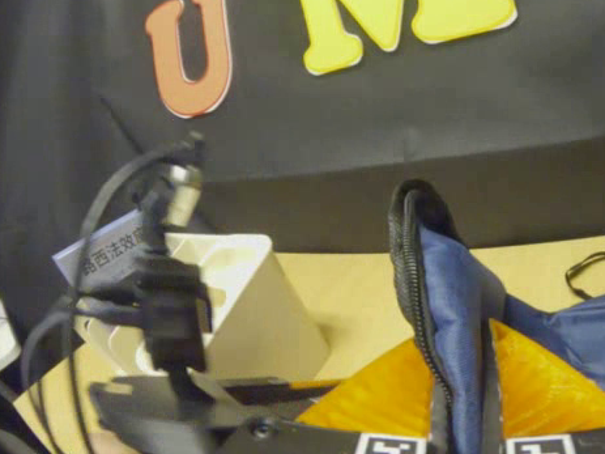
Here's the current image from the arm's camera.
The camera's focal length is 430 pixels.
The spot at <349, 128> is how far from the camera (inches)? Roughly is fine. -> 25 in
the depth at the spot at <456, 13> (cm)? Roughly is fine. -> 44 cm
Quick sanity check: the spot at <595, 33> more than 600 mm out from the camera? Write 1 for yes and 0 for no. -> 0
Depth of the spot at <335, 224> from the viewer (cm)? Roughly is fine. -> 75 cm
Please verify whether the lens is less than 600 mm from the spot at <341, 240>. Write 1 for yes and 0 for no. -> 0
